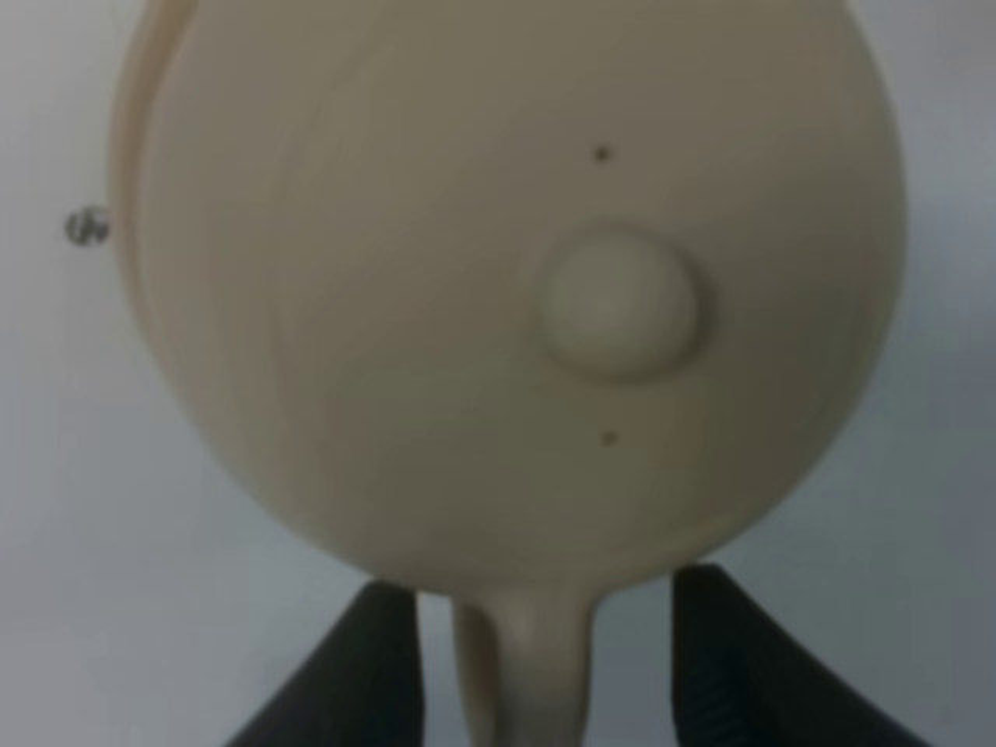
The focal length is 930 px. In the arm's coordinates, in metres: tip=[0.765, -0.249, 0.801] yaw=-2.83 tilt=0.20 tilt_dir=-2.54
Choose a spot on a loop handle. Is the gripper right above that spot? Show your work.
Loop handle: at (522, 668)
Going straight down, the gripper lands at: (531, 619)
Offset right in the picture ≈ -0.005 m
Offset up in the picture ≈ 0.007 m (measured in the arm's xy plane; from this camera angle, the point appears below the landing spot)
Picture right, in the arm's axes = (cos(yaw), sin(yaw)) = (cos(-2.83), sin(-2.83)) = (-0.952, -0.307)
Picture up, in the arm's axes = (-sin(yaw), cos(yaw)) = (0.307, -0.952)
Move = offset right · picture right + offset up · picture up = -0.005 · (-0.952, -0.307) + 0.007 · (0.307, -0.952) = (0.007, -0.005) m
Goal = tip + move = (0.765, -0.249) + (0.007, -0.005) = (0.772, -0.254) m
Length of the move = √(0.007² + (-0.005)²) = 0.009 m
Lined up (within 0.02 m)? 0.009 < 0.02, so yes
